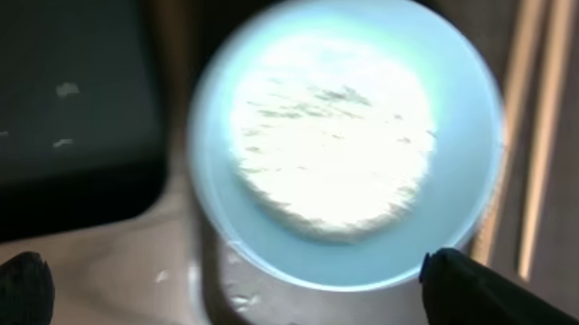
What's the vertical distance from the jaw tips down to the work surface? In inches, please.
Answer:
The tips are 5.5 inches up.
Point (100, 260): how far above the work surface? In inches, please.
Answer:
Its height is 0.0 inches.
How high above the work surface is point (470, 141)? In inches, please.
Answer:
Its height is 1.3 inches.
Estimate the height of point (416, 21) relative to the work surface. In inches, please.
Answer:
Its height is 1.6 inches.
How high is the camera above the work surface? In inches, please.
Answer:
It's 9.1 inches up.
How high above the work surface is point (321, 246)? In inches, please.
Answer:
Its height is 0.8 inches.
